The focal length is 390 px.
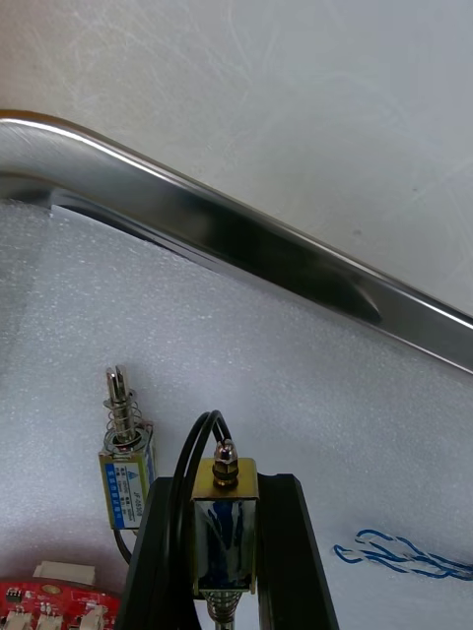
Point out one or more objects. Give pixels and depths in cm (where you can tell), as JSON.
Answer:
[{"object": "blue label", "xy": [121, 484], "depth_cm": 11.5}, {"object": "metal tray", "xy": [237, 242]}]

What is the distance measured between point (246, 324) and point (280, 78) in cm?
6.5

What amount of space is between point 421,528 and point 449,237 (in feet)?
0.363

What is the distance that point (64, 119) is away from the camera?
0.096 meters

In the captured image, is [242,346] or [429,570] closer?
[242,346]

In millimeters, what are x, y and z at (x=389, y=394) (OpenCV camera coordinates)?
(52, 29, 124)

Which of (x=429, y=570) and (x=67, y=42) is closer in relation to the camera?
(x=67, y=42)

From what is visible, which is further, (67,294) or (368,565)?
(368,565)

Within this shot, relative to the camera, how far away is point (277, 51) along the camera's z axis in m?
0.092

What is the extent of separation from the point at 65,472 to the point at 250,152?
11.9cm

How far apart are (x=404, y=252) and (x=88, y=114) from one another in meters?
0.092

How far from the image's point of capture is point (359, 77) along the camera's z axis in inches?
3.72

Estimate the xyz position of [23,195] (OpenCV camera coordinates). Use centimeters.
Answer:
(-5.3, -2.8, 9.9)

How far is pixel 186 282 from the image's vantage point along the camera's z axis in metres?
0.110

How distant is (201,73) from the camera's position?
0.093 meters

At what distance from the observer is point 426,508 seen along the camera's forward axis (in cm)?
14.2

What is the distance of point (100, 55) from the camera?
0.299 feet

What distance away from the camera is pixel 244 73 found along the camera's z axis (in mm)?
94
